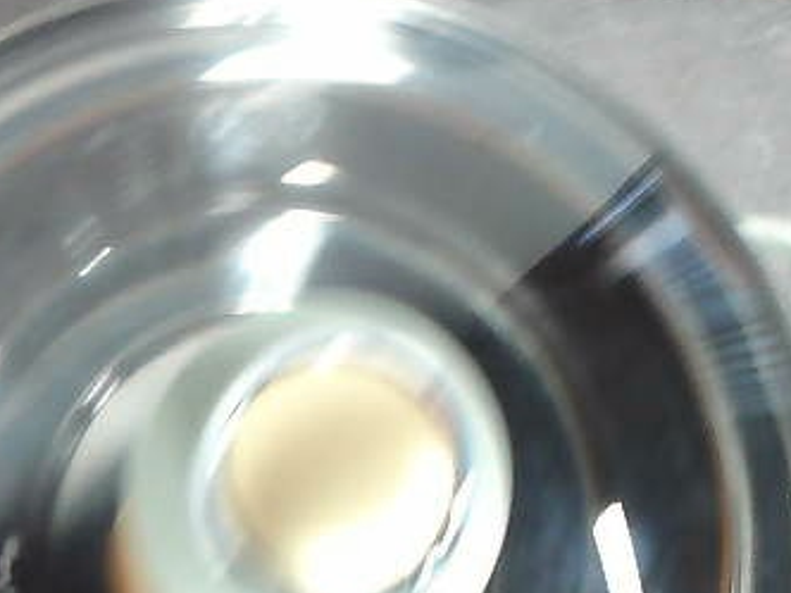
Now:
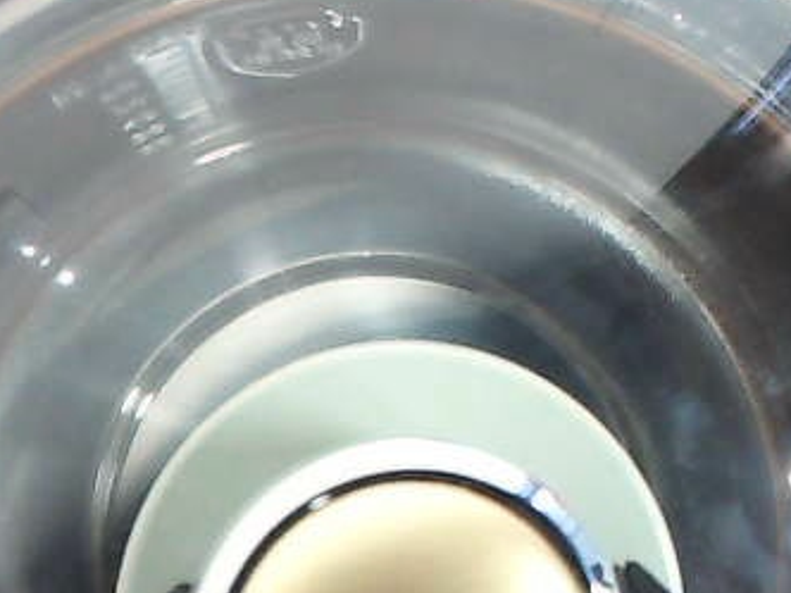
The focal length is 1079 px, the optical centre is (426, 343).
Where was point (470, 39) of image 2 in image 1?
[392, 135]
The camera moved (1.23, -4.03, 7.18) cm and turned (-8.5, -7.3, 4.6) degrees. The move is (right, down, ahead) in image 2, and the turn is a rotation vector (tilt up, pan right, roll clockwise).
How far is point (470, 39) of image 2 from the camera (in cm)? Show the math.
Match in image 1: (392, 135)
Lens distortion: small
Without the rotation = (392, 135) rotated by (8.5, 7.3, -4.6) degrees = (507, -40)
Shift in y = -40 − 39 = -79 px
Pixels from centre = -40 − 343 = -383 px
Depth = (focal length × move down − pixels from centre × move ahead) ÷ shift = (1079 × (-4.03) − (-383) × 7.18) ÷ (-79) = (-4348.37 − (-2749.94)) ÷ (-79) = -1598.43 ÷ (-79) = 20.2 cm
